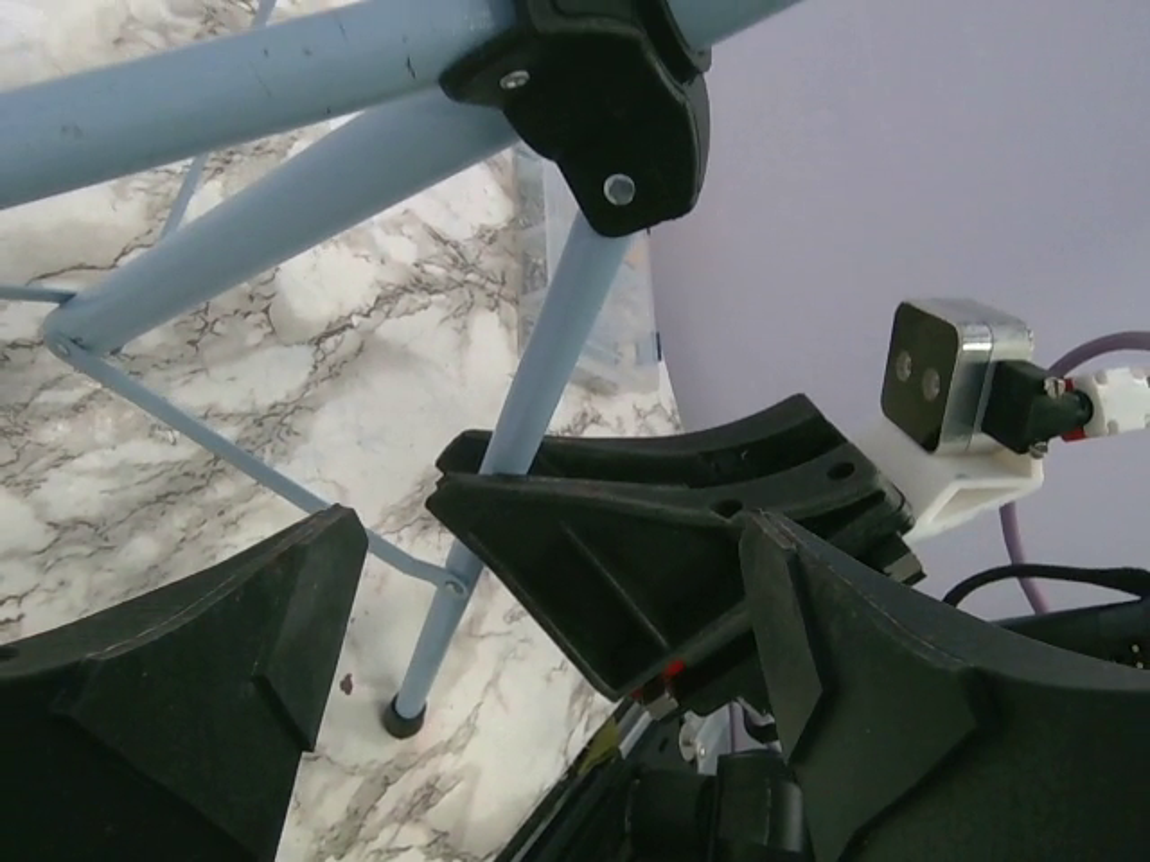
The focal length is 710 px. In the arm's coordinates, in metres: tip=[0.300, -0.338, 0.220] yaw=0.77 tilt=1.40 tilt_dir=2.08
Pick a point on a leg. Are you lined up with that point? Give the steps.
Leg: at (523, 413)
Going straight down, the gripper lands at: (100, 608)
Offset right in the picture ≈ 0.015 m
Offset up in the picture ≈ 0.037 m
Picture right, in the arm's axes = (cos(yaw), sin(yaw)) = (cos(0.77), sin(0.77)) = (0.718, 0.696)
Picture up, in the arm's axes = (-sin(yaw), cos(yaw)) = (-0.696, 0.718)
Move = offset right * picture right + offset up * picture up = 0.015 * (0.718, 0.696) + 0.037 * (-0.696, 0.718) = (-0.015, 0.037) m
New position = tip + move = (0.300, -0.338) + (-0.015, 0.037) = (0.285, -0.301) m
Distance to move = sqrt((-0.015)^2 + 0.037^2) = 0.040 m
Lined up (within 0.02 m)? 0.040 >= 0.02, so no
